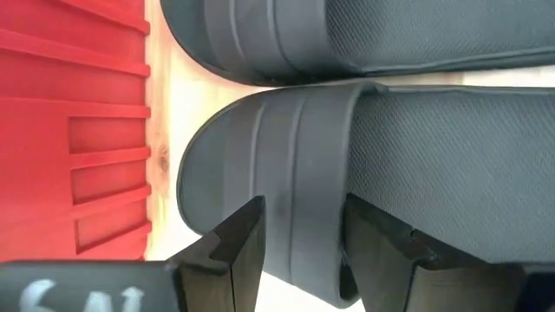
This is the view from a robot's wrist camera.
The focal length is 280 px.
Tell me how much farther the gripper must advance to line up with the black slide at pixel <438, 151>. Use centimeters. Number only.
1.5

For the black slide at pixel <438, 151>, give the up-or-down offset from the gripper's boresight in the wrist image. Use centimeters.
1.8 up

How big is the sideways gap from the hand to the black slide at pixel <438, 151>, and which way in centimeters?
5.6 to the right

